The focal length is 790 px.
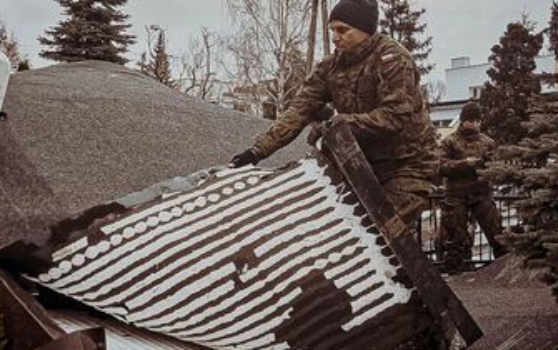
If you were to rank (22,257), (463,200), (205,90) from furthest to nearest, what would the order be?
1. (205,90)
2. (463,200)
3. (22,257)

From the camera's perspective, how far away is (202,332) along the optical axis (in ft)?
11.4

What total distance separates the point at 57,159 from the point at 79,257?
11.5 feet

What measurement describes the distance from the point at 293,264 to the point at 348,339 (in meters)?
0.41

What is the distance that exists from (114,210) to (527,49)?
20942 mm

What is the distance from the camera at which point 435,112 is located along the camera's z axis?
48712 millimetres

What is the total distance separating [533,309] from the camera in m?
5.75

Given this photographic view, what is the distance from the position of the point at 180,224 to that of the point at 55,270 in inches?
24.0

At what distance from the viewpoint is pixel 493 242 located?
876cm

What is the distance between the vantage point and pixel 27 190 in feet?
19.7

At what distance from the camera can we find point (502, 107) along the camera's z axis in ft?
65.5

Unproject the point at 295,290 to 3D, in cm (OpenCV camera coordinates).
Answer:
(7, 52, 357)

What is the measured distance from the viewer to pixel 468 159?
8.72m

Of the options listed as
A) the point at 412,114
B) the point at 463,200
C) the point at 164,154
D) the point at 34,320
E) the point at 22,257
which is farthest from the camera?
the point at 463,200

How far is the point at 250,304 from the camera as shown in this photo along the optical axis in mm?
3520

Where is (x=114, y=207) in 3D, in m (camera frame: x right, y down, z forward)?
(-0.78, 0.15, 3.69)

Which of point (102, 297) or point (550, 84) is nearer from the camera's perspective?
point (102, 297)

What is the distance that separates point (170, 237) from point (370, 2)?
211 cm

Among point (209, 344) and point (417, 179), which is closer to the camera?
point (209, 344)

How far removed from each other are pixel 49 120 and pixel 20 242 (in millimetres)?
4290

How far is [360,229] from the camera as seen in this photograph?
3.72 metres

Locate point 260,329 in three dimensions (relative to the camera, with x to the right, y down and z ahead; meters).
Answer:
(-0.08, 0.68, 3.50)

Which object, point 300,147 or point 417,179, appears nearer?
point 417,179
